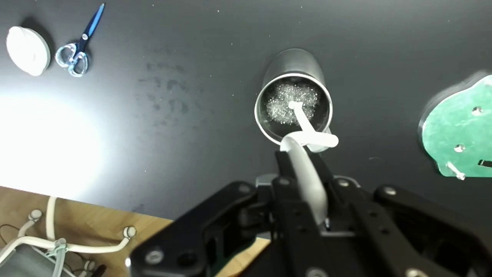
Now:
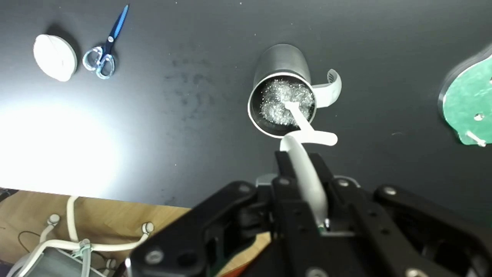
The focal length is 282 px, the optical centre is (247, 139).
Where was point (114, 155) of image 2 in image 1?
[83, 156]
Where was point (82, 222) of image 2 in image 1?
[64, 220]
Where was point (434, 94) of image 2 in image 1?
[415, 121]
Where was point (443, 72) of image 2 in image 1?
[424, 98]
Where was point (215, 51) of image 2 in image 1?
[190, 57]
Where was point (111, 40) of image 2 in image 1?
[85, 37]
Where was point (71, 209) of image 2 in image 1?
[51, 208]
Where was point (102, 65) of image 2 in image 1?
[74, 63]
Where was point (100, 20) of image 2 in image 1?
[76, 16]
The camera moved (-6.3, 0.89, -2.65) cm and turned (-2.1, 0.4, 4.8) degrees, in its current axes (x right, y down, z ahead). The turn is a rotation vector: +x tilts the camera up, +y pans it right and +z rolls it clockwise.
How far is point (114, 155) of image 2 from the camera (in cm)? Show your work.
Match in image 1: (83, 156)
Lens distortion: small
Without the rotation = (83, 156) rotated by (2.1, -0.4, -4.8) degrees = (82, 159)
Shift in x = 82 − 114 = -32 px
Pixels from centre = 82 − 247 = -165 px
Depth = (focal length × move right − pixels from centre × move ahead) / shift = (282 × (-6.3) − (-165) × (-2.65)) / (-32) = (-1776.6 − 437.25) / (-32) = -2213.85 / (-32) = 69.2 cm
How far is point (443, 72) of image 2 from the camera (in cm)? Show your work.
Match in image 1: (424, 98)
Lens distortion: small
Without the rotation = (424, 98) rotated by (2.1, -0.4, -4.8) degrees = (418, 73)
Shift in x = 418 − 443 = -25 px
Pixels from centre = 418 − 247 = 171 px
Depth = (focal length × move right − pixels from centre × move ahead) / shift = (282 × (-6.3) − 171 × (-2.65)) / (-25) = (-1776.6 − (-453.15)) / (-25) = -1323.45 / (-25) = 52.9 cm
